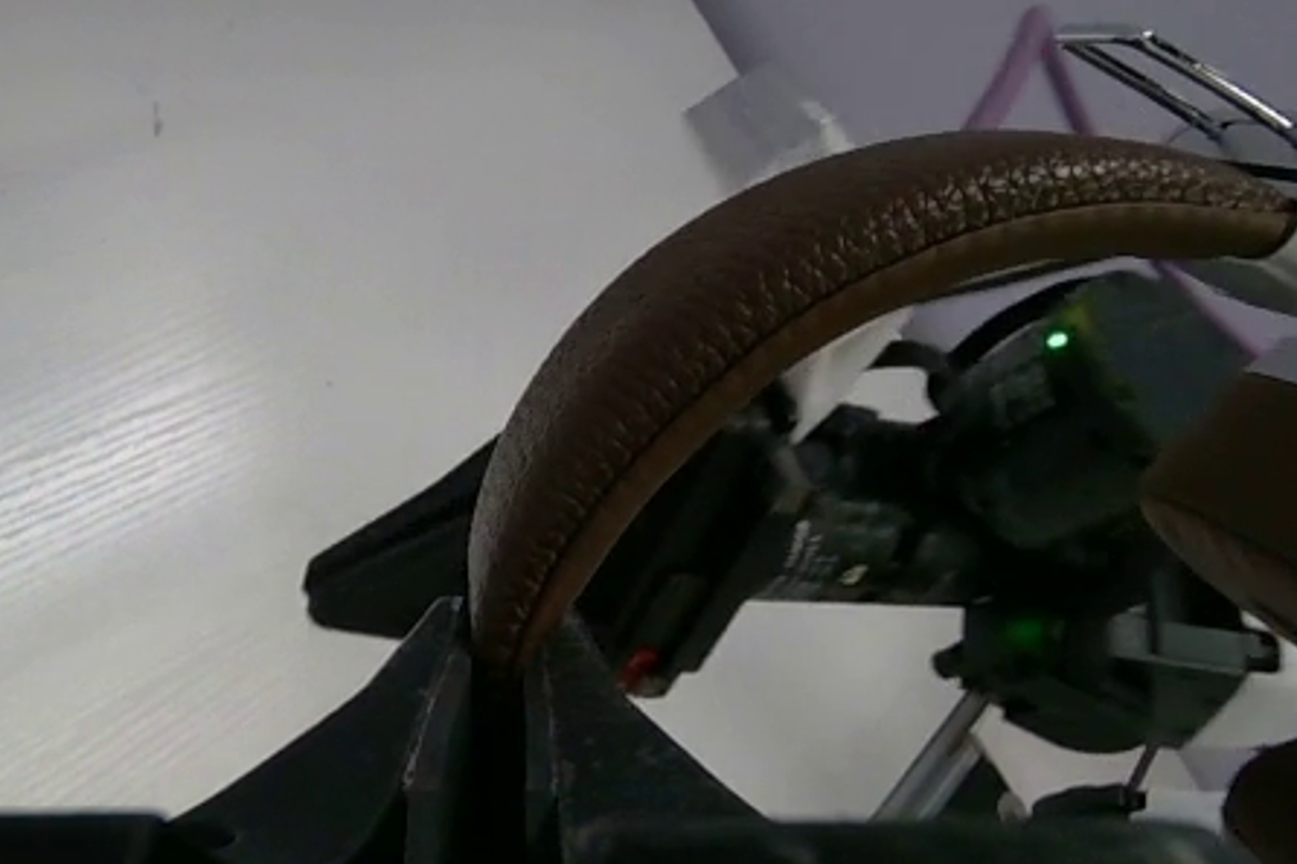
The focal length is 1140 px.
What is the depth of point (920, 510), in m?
0.322
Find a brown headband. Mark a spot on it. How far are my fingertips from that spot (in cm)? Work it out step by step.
Where the fingertips would meet: pixel (504, 620), depth ≈ 14.9 cm
Brown headband: pixel (862, 234), depth ≈ 11.0 cm
Ahead = object depth - fingertip depth = 11.0 - 14.9 = -3.9 cm
Right of the fingertips ≈ 3.6 cm
Down from the fingertips ≈ -4.2 cm
Distance = √(ahead² + right² + down²) = √((-3.9)² + 3.6² + (-4.2)²) = 6.8 cm
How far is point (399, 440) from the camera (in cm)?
55.2
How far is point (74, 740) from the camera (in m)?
0.425
